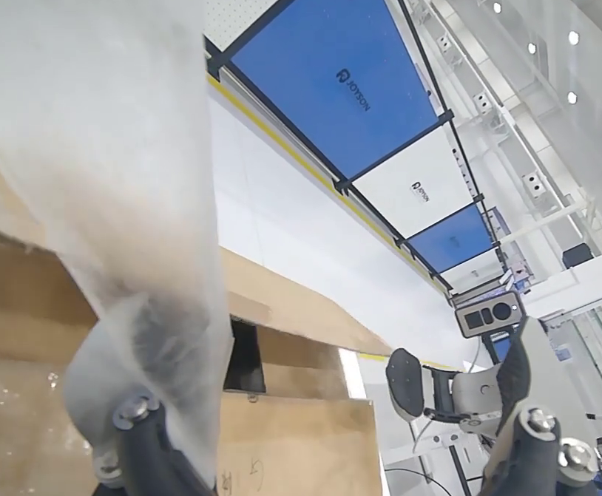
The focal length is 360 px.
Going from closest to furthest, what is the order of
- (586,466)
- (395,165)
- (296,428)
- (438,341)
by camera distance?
(586,466)
(296,428)
(395,165)
(438,341)

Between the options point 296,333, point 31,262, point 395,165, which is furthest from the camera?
point 395,165

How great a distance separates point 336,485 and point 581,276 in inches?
295.78

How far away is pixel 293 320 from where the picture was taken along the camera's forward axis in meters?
0.319

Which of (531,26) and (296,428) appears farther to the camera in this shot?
(531,26)

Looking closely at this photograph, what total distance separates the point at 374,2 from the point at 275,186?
1.196 m

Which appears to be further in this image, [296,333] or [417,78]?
[417,78]

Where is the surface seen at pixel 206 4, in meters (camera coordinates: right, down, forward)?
(-0.493, -1.273, 2.080)

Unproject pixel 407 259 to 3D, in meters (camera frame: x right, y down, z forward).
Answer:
(1.347, 0.135, 4.409)

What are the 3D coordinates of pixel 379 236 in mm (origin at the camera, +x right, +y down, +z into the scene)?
(851, -120, 3839)

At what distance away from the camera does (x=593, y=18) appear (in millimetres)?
7302

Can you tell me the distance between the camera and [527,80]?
816.8 centimetres

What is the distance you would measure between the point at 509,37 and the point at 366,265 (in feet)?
28.695

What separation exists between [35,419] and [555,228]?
8652 millimetres

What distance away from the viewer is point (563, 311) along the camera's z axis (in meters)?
5.768

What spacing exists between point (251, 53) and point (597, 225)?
770.8cm

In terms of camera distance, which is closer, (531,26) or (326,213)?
(326,213)

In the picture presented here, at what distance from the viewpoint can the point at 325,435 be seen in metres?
0.278

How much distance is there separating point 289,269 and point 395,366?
69.02 inches

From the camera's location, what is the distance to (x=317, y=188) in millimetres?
2982

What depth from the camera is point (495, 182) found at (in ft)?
23.539

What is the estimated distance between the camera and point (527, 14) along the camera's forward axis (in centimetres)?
835.5

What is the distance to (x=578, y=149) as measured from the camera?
7433 mm
